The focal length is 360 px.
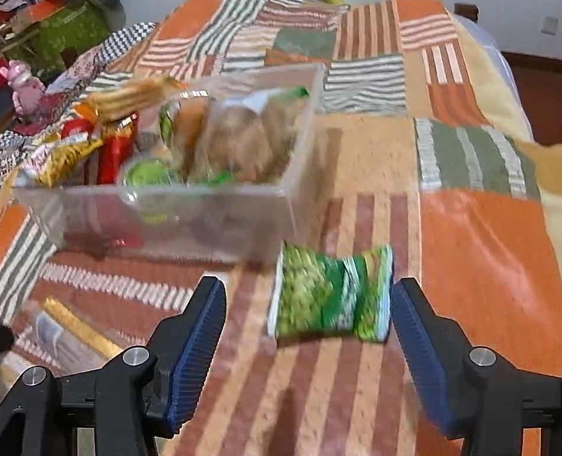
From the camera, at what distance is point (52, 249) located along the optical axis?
31.3cm

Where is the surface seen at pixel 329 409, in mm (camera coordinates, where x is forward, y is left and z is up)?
(167, -23, -93)

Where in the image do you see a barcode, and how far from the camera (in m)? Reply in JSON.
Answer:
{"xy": [74, 329], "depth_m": 0.195}

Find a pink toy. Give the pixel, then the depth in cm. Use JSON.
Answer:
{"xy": [24, 86], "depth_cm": 90.6}

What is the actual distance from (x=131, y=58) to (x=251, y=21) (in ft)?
0.921

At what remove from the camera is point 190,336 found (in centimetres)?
8.7

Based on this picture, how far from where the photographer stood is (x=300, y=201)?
8.62 inches

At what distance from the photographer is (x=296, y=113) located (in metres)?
0.241

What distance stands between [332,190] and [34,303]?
27.7 cm

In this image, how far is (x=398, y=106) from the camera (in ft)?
1.416

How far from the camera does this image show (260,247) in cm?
23.1

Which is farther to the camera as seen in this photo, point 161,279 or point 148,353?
point 161,279

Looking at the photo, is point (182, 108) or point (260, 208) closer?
point (260, 208)

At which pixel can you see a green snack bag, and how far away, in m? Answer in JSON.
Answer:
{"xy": [332, 297], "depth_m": 0.199}

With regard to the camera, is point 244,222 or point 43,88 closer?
point 244,222

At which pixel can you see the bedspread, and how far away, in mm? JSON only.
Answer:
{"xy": [487, 256], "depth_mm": 203}

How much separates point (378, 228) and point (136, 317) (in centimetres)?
17.6

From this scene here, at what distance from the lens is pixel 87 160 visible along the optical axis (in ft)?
0.881

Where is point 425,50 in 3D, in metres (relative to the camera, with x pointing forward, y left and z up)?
(0.510, -0.234, 0.289)

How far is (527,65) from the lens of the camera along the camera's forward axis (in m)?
1.344

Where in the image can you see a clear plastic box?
[200, 215]

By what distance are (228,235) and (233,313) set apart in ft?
0.162
